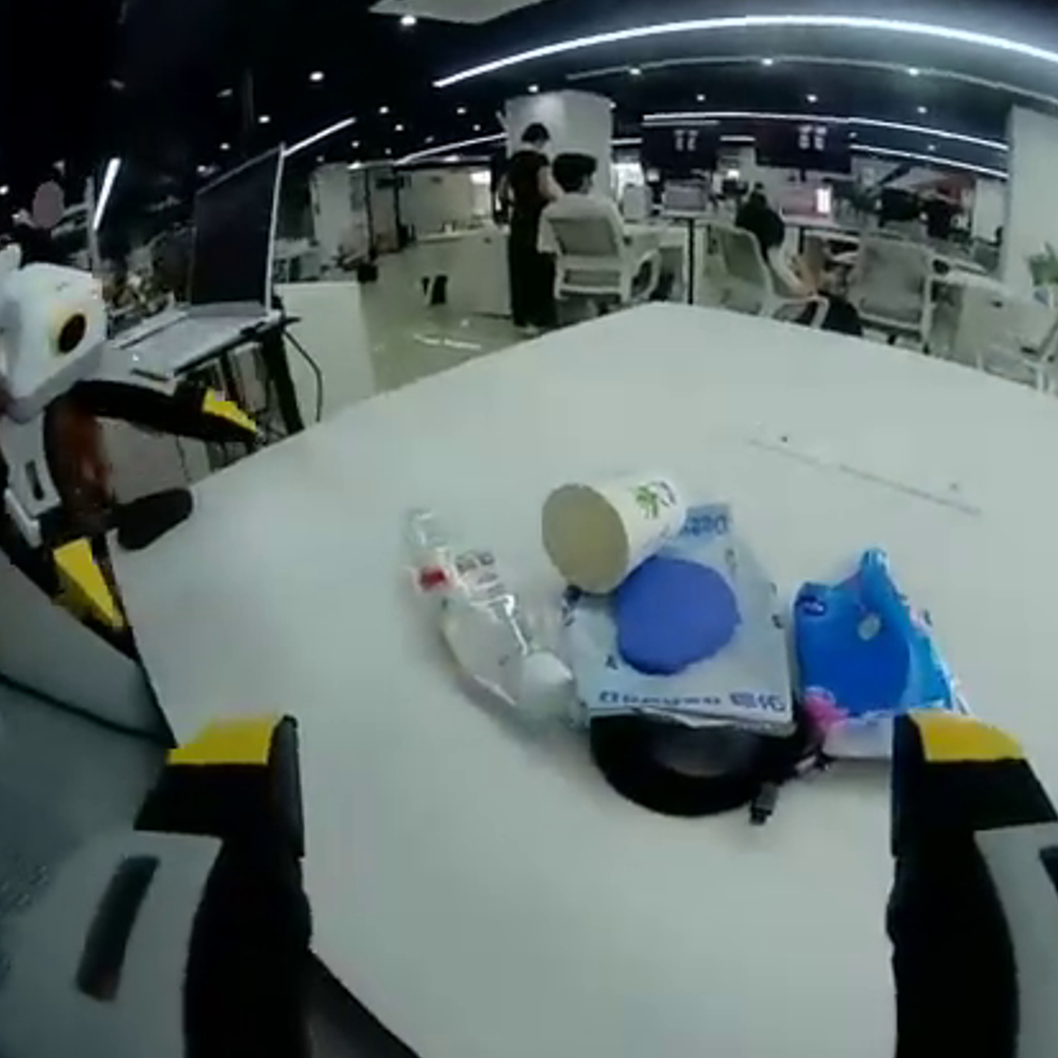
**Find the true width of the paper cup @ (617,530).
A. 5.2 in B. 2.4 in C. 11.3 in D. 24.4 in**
B

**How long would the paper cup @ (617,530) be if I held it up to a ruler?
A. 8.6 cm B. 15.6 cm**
A

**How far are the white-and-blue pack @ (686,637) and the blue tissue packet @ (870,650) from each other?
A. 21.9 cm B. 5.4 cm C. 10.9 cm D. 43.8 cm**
C

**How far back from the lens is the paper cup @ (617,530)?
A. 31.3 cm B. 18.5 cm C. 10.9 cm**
A

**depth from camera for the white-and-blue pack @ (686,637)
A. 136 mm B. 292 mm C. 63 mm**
B

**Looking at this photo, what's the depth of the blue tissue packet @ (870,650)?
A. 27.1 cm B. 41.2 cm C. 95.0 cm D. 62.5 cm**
A

